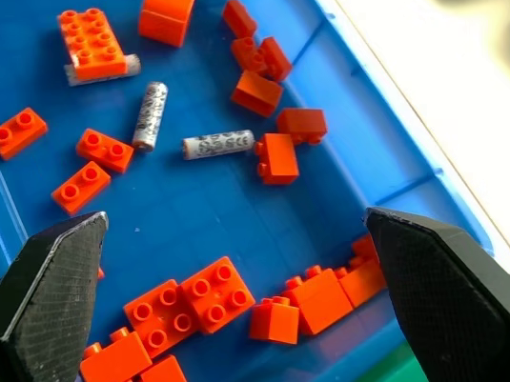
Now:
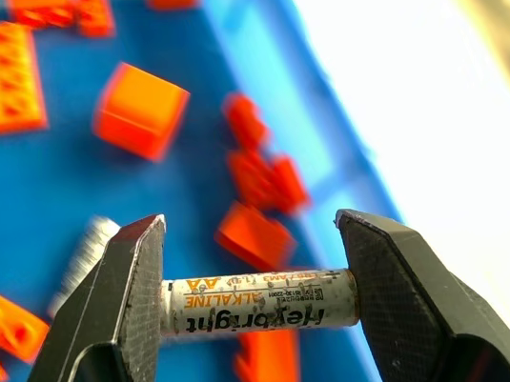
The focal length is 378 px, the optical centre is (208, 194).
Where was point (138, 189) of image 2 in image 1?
[172, 68]
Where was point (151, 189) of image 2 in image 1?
[180, 67]
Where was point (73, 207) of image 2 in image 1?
[130, 81]
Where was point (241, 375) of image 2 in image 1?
[261, 171]
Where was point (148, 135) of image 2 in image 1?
[176, 25]
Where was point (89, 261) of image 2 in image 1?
[149, 109]
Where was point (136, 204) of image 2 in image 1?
[172, 77]
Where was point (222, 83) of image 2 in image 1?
out of view
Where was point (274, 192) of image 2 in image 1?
[266, 62]
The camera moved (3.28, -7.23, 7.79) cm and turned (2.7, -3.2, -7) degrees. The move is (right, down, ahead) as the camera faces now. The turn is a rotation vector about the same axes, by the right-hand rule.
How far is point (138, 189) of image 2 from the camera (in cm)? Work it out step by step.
In image 1: (172, 68)
Lens distortion: small
Corrected for the turn = (172, 68) rotated by (-2.7, 3.2, 7) degrees = (208, 86)
Shift in y = 86 - 189 = -103 px
Pixels from centre = 86 - 194 = -108 px
Depth = (focal length * move down - pixels from centre * move ahead) / shift = (378 * (-7.23) - (-108) * 7.79) / (-103) = (-2732.94 - (-841.32)) / (-103) = -1891.62 / (-103) = 18.4 cm
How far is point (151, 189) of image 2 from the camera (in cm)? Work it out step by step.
In image 1: (180, 67)
Lens distortion: small
Corrected for the turn = (180, 67) rotated by (-2.7, 3.2, 7) degrees = (216, 86)
Shift in y = 86 - 189 = -103 px
Pixels from centre = 86 - 194 = -108 px
Depth = (focal length * move down - pixels from centre * move ahead) / shift = (378 * (-7.23) - (-108) * 7.79) / (-103) = (-2732.94 - (-841.32)) / (-103) = -1891.62 / (-103) = 18.4 cm
